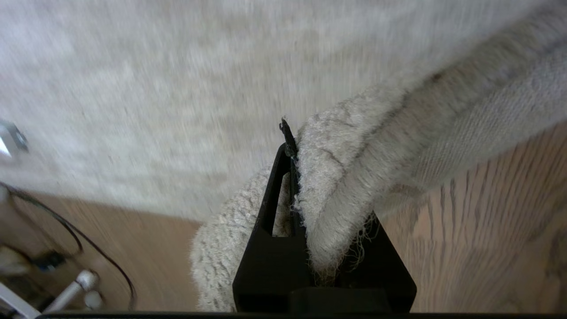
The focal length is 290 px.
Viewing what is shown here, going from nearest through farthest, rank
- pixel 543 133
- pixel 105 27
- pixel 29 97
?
1. pixel 543 133
2. pixel 105 27
3. pixel 29 97

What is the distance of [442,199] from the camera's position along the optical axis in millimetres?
347

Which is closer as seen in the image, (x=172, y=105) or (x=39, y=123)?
(x=172, y=105)

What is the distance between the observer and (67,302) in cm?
76.1

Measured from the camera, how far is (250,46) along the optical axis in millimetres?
319

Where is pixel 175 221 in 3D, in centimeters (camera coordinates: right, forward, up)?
(-20.2, 54.1, -10.9)

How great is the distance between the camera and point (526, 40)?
0.210 metres

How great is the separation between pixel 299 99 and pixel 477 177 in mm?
216

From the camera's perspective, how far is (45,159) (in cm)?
57.9

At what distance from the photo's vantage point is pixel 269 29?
0.302m

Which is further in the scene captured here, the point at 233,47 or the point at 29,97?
the point at 29,97

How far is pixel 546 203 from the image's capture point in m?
0.308

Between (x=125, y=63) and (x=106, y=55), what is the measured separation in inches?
1.16

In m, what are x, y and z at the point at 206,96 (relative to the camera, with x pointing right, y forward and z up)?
(-0.099, 0.372, 0.085)

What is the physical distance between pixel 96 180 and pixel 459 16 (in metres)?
0.619

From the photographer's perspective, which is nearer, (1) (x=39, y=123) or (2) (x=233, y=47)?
(2) (x=233, y=47)

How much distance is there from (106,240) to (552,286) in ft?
2.667

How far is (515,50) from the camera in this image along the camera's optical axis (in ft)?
0.689

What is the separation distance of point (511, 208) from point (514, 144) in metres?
0.084

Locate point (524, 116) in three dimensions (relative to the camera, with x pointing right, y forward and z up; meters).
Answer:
(0.195, 0.233, 0.038)

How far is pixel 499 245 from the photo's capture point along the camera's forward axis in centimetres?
35.3

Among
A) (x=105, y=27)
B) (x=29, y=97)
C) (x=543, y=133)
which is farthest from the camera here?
(x=29, y=97)

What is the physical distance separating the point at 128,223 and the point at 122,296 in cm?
36.8
